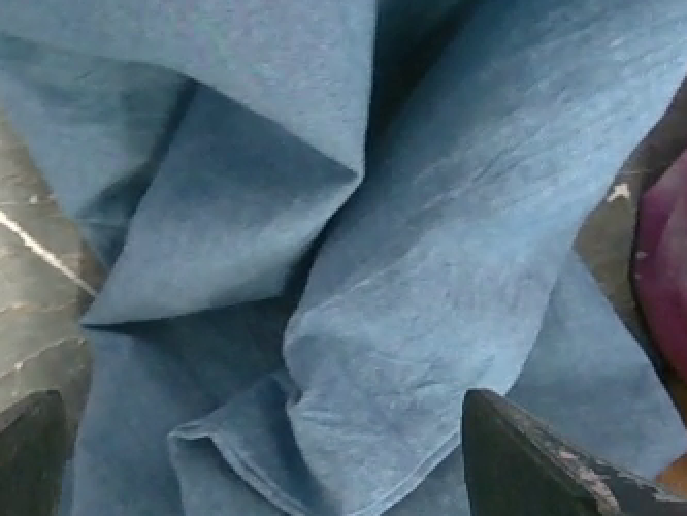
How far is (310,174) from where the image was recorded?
20.5 cm

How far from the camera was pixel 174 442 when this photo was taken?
224 mm

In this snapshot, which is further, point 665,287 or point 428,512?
point 665,287

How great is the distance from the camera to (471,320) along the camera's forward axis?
218 mm

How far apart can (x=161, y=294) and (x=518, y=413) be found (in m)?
0.143

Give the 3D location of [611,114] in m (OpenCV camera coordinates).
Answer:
(0.064, -0.034, 0.202)

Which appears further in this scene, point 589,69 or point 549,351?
point 549,351

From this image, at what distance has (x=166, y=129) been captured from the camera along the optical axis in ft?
0.793

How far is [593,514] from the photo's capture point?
8.8 cm

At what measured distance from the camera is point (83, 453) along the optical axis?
0.769 feet

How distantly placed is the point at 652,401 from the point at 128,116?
18.7 cm

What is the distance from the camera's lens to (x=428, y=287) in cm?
21.0

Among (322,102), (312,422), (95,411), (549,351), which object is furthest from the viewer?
(549,351)

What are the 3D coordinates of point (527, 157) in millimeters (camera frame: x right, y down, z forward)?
(45, -24, 204)

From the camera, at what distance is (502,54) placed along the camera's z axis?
0.210 meters

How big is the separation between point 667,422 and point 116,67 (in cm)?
20.1

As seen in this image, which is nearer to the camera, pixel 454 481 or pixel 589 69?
pixel 589 69

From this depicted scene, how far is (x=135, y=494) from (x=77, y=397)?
67 millimetres

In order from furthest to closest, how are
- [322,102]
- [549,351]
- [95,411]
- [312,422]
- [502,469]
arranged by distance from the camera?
[549,351] > [95,411] > [312,422] > [322,102] > [502,469]

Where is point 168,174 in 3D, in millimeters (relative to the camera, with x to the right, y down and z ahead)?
(-51, -24, 233)

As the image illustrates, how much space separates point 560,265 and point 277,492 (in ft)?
0.353

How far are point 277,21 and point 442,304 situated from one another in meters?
0.083

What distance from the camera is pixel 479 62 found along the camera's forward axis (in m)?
0.212
